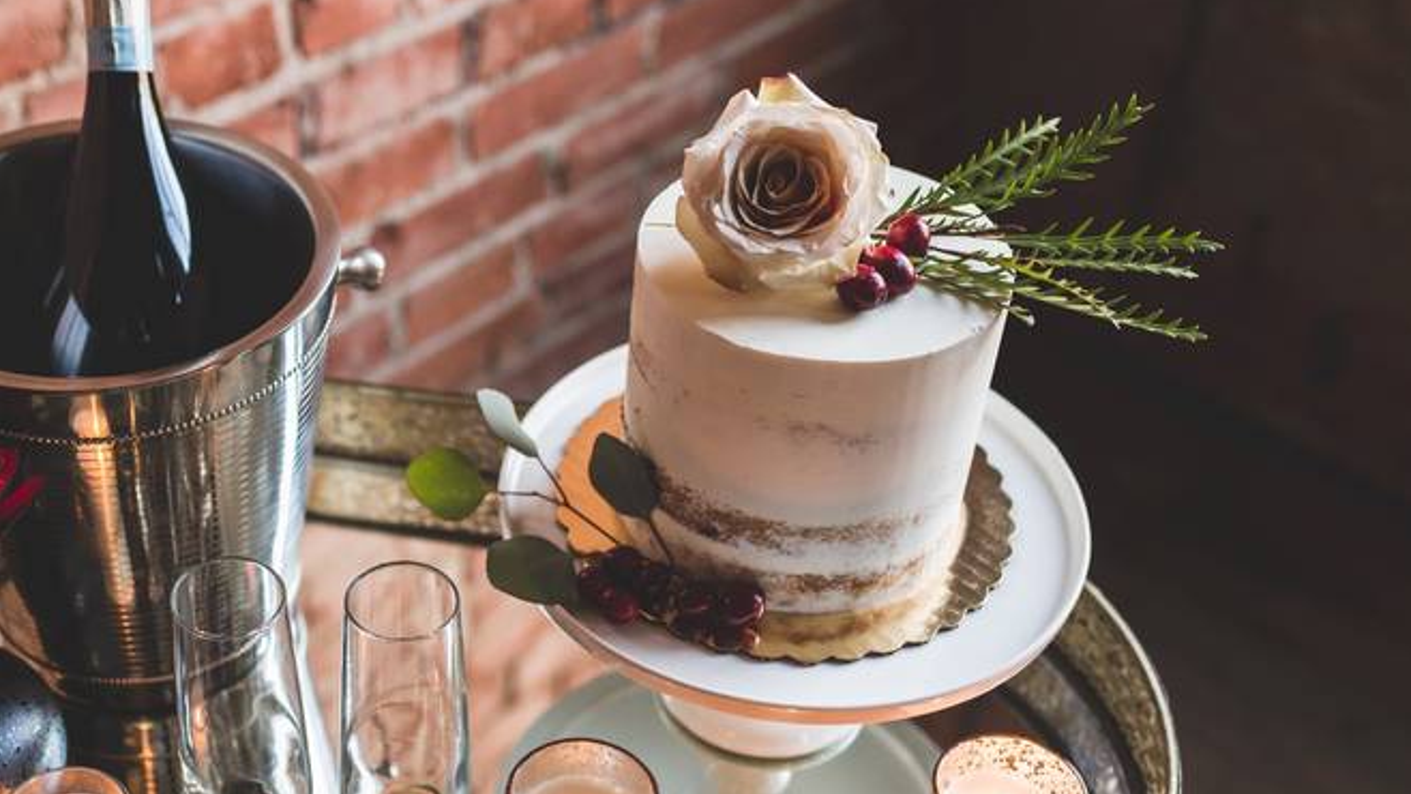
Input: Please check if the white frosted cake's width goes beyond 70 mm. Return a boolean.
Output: true
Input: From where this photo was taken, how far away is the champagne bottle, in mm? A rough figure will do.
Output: about 1188 mm
